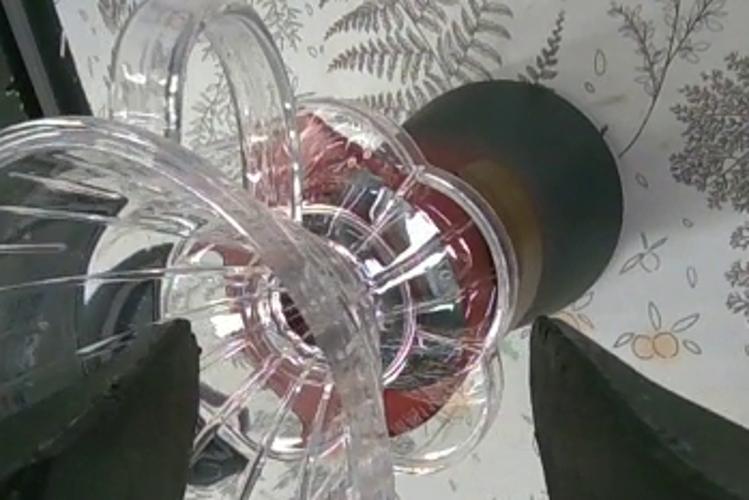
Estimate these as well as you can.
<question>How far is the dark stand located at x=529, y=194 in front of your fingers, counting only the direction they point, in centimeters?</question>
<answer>8.6 cm</answer>
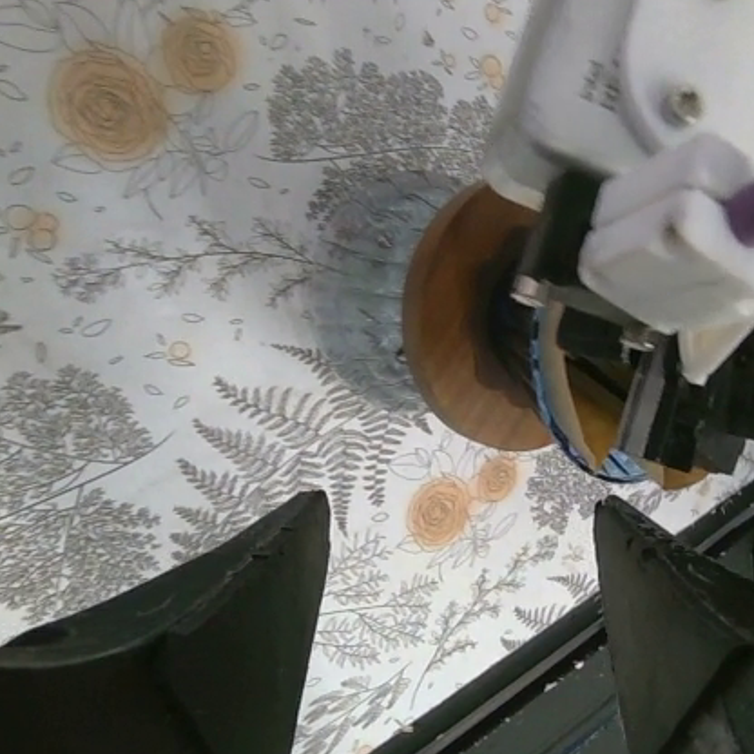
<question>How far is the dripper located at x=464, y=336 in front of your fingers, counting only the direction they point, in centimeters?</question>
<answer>9.1 cm</answer>
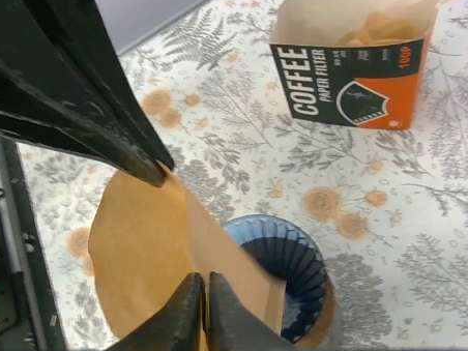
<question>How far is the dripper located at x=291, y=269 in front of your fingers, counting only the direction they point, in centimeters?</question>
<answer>9.0 cm</answer>
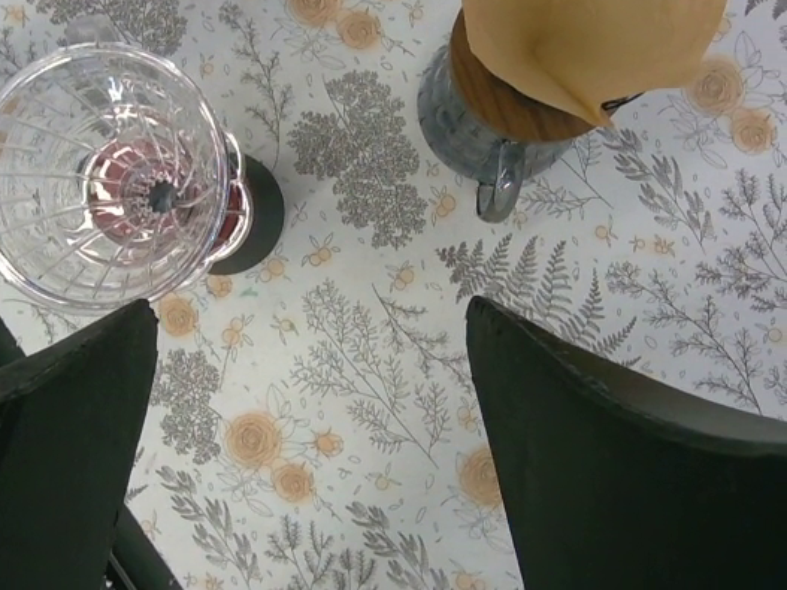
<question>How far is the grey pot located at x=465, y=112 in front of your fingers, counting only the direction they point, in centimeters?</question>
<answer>19.9 cm</answer>
